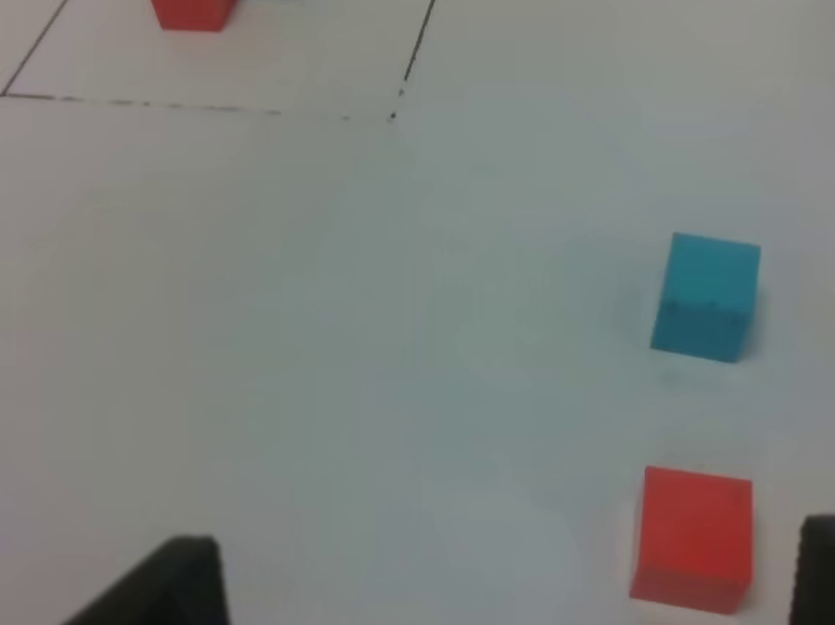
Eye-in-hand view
the red cube seen at (693, 537) lateral offset from the gripper axis: right by 8 cm
remaining end effector advance to the cyan-blue cube seen at (706, 296): 26 cm
the cyan-blue cube seen at (706, 296) horizontal offset from tool tip: right by 11 cm
forward gripper travel left to the red cube seen at (693, 537): 17 cm
